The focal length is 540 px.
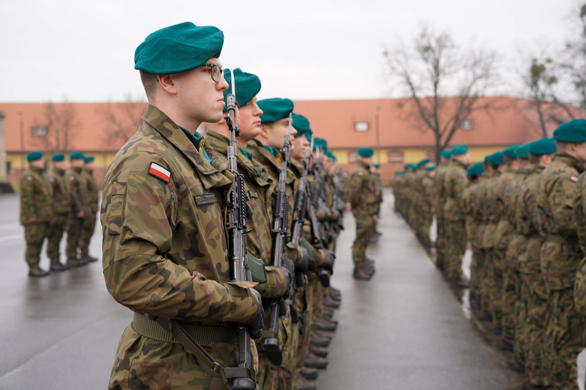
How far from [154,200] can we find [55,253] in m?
9.69

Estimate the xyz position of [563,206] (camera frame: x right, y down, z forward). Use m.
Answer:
(1.96, 0.08, 3.88)

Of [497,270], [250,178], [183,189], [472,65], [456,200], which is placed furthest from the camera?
[472,65]

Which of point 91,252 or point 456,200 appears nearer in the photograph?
point 456,200

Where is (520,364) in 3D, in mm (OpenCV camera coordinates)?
(2089, 1555, 4908)

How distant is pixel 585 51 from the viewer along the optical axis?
2283 centimetres

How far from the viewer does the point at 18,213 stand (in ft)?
76.5

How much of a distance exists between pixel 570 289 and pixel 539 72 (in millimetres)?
25875

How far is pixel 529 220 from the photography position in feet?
15.5

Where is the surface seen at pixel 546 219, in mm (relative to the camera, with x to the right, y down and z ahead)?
(1940, 186, 4093)

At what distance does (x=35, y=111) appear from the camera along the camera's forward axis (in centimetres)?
4968

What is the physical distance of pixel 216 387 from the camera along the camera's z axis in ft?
6.22

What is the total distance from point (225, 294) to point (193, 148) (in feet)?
1.82

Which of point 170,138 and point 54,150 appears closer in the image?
point 170,138

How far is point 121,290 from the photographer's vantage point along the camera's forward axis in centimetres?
164

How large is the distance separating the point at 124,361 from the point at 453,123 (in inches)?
1677

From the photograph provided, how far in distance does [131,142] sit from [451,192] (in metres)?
7.92

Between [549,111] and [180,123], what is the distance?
119ft

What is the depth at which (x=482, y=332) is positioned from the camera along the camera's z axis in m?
6.19

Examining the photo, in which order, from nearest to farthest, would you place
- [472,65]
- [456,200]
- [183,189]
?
1. [183,189]
2. [456,200]
3. [472,65]

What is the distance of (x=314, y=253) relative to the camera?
4.05 metres

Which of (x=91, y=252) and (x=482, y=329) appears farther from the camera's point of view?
(x=91, y=252)

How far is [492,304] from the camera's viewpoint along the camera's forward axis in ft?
20.2
